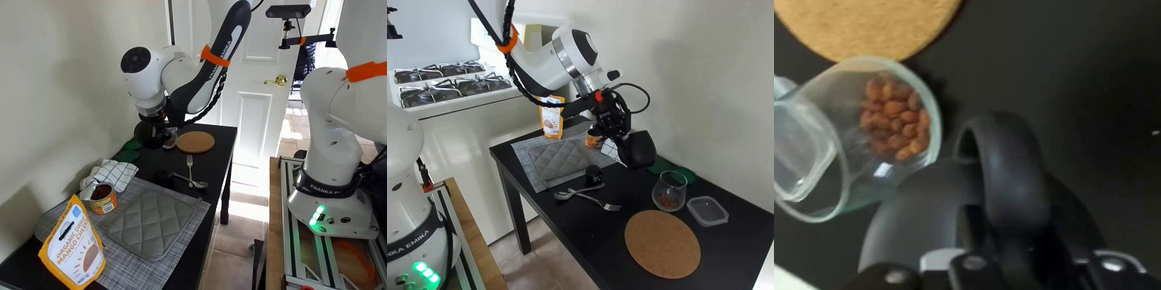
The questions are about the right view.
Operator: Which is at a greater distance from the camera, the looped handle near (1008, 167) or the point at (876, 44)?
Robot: point at (876, 44)
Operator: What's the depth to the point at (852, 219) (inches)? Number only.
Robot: 17.9
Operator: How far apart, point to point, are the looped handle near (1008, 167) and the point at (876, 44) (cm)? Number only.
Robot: 24.1
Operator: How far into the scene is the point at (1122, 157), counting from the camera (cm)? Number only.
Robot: 32.3
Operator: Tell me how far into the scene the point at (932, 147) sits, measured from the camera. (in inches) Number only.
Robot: 14.4
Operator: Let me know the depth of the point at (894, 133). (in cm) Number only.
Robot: 36.6
